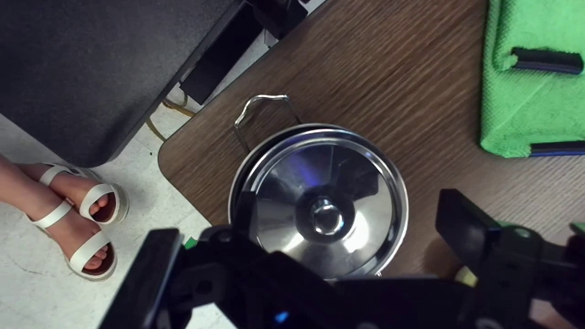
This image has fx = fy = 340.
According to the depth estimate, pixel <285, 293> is 83 millimetres from the camera.
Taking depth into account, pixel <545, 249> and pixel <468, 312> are 55 millimetres apart.
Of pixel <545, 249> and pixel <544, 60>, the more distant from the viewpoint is pixel <544, 60>.
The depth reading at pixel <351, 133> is 179 millimetres.
